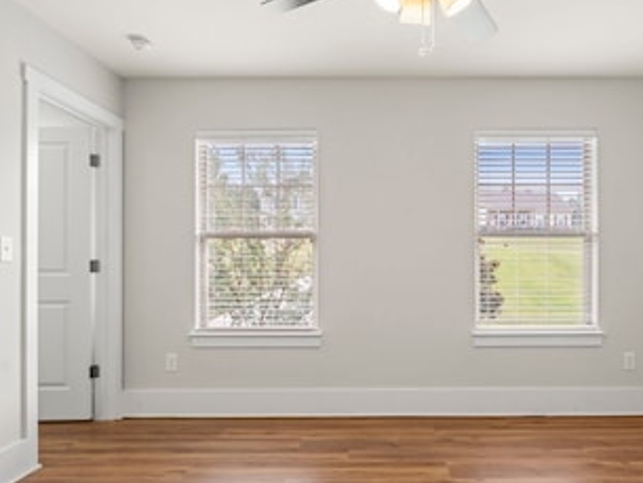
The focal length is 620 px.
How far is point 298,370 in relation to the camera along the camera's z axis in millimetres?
4613

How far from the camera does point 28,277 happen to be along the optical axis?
3.51m

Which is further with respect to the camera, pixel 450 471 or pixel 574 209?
pixel 574 209

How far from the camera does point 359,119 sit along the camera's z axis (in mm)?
4672

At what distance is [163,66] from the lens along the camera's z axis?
14.9 ft

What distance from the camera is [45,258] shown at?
4647mm

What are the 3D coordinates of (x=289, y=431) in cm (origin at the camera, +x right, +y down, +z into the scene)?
(-20, 129, 417)

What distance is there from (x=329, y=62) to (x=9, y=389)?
9.05ft

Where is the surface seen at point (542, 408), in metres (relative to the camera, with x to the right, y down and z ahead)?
(1.65, 1.24, 4.36)

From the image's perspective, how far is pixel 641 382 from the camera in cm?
432

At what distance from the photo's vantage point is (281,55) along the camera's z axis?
4246mm

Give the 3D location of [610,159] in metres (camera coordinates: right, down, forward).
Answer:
(2.16, -0.61, 4.44)

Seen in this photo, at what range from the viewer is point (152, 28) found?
3.86m

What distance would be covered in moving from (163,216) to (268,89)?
1.21 metres

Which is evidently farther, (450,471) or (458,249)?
(458,249)

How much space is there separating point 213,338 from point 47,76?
6.56 feet

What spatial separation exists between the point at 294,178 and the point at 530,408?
2.46 metres

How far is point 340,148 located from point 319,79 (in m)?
0.53

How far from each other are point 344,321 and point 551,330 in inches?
60.7

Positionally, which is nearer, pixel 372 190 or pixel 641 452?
pixel 641 452

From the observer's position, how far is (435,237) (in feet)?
14.9
